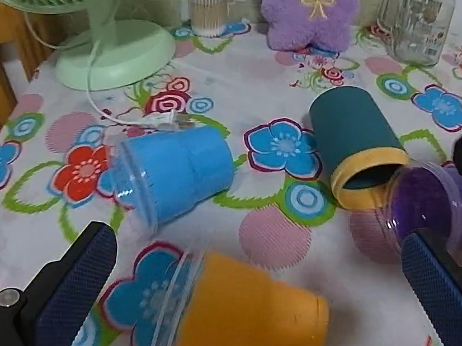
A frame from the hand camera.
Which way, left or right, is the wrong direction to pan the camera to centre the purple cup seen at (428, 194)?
Left.
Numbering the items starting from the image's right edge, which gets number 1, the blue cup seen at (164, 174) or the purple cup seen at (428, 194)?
The purple cup.
